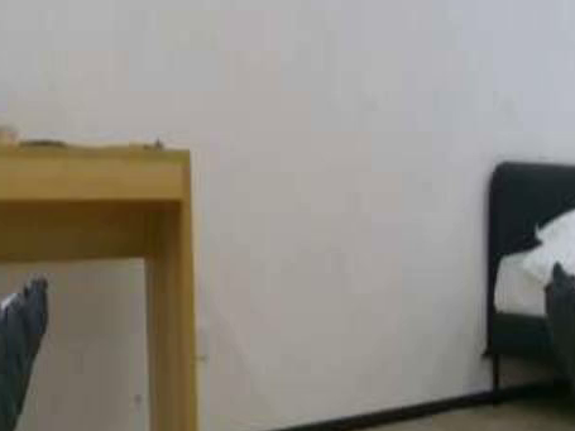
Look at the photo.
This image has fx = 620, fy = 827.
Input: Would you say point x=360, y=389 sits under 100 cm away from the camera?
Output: nope
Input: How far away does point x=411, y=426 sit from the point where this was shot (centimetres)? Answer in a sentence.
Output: From the viewpoint of this photo, point x=411, y=426 is 253 cm away.
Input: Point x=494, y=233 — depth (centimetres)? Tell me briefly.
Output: The camera is separated from point x=494, y=233 by 284 cm.
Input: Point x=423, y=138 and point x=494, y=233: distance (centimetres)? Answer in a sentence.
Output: The vector from point x=423, y=138 to point x=494, y=233 has a length of 49 cm.
